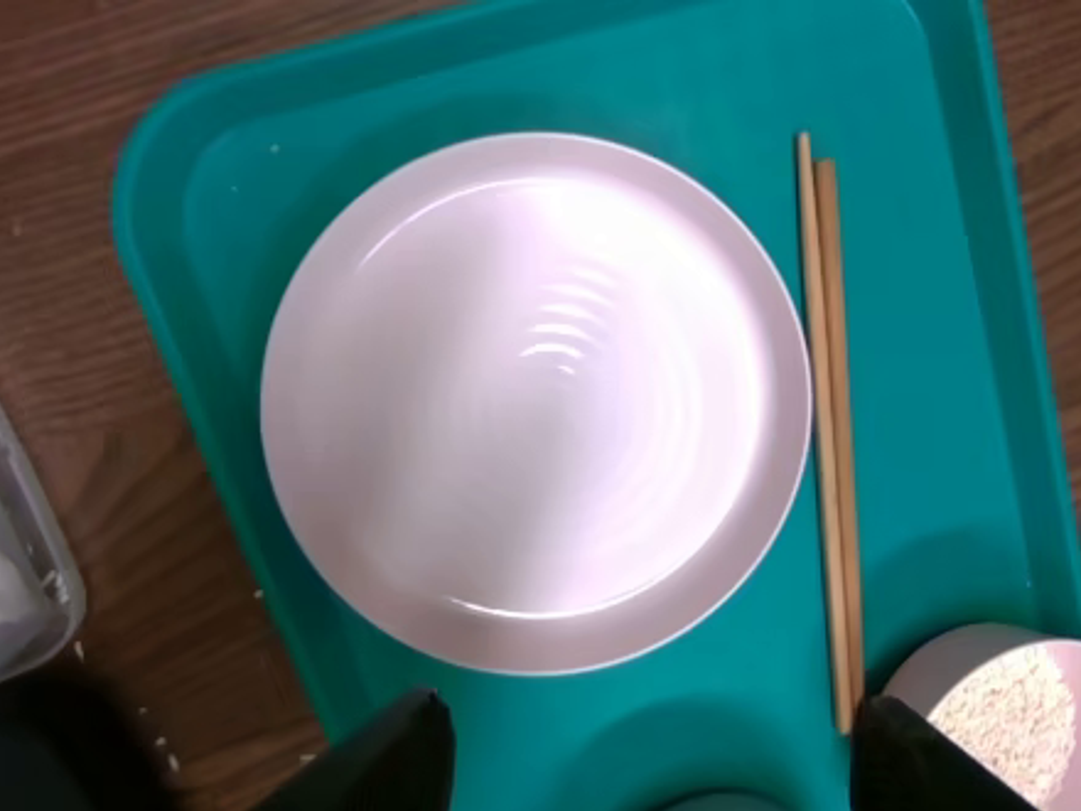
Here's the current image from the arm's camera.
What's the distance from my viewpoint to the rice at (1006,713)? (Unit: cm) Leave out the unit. 34.2
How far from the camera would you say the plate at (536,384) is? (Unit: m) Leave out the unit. 0.287
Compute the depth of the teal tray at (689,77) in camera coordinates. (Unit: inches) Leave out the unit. 11.1
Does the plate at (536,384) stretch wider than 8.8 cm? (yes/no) yes
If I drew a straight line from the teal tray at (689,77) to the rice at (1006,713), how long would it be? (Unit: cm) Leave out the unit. 28.9
